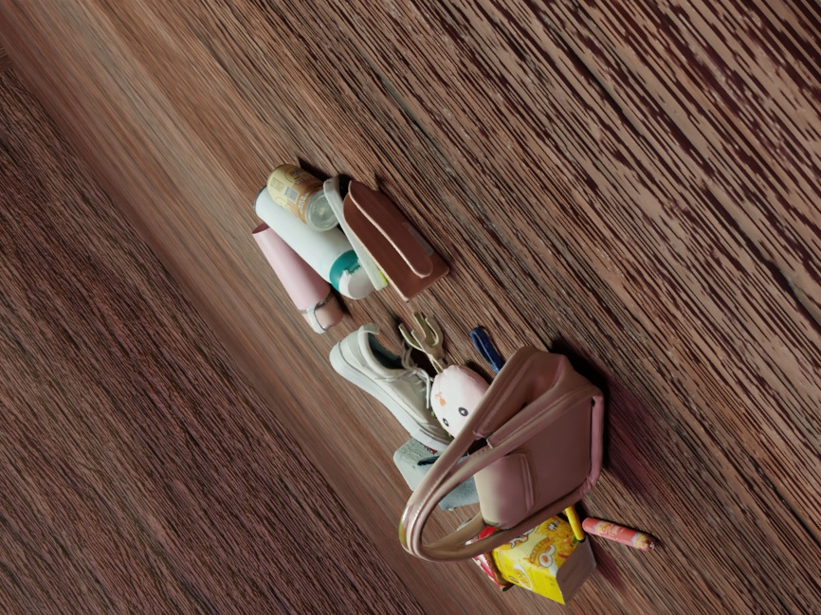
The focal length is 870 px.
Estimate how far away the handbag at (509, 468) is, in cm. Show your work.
Edges: (565, 356), (419, 558)
True size parallel to the image plane ≈ 25.0 cm
Size in pixels = √((565 - 419)² + (558 - 356)²) = 249 px
Depth = focal length · true size / size in pixels = 870 · 25.0 / 249 = 87.3 cm
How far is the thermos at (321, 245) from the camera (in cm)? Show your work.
Edges: (262, 188), (372, 292)
True size parallel to the image plane ≈ 21.1 cm
Size in pixels = √((372 - 262)² + (292 - 188)²) = 151 px
Depth = focal length · true size / size in pixels = 870 · 21.1 / 151 = 121.6 cm
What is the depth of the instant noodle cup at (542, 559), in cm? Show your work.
Edges: (508, 583), (587, 539)
True size parallel to the image plane ≈ 12.3 cm
Size in pixels = √((587 - 508)² + (583 - 539)²) = 90 px
Depth = focal length · true size / size in pixels = 870 · 12.3 / 90 = 118.9 cm
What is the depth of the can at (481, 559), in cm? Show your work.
Edges: (471, 518), (508, 588)
True size parallel to the image plane ≈ 14.2 cm
Size in pixels = √((508 - 471)² + (588 - 518)²) = 79 px
Depth = focal length · true size / size in pixels = 870 · 14.2 / 79 = 156.4 cm
